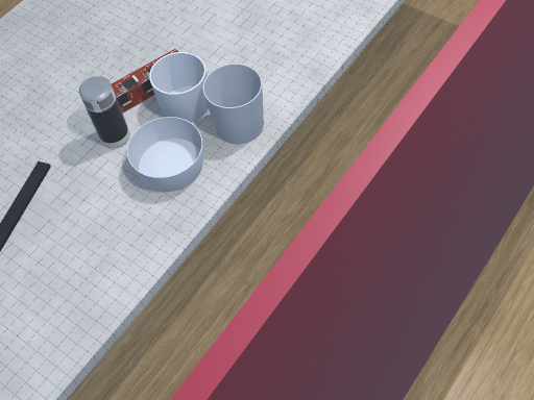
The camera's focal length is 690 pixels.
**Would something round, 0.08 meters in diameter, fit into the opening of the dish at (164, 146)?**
Yes.

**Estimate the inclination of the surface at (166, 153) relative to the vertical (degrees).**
90°.

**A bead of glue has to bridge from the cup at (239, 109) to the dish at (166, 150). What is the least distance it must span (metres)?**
0.03 meters.

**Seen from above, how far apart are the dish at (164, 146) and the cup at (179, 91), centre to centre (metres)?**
0.14 meters.

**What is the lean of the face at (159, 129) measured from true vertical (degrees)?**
8°.

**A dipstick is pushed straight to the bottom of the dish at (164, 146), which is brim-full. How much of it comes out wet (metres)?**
0.05 meters.

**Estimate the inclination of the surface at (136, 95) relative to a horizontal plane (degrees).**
90°.

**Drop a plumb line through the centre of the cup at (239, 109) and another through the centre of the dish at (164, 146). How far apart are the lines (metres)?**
0.14 meters.

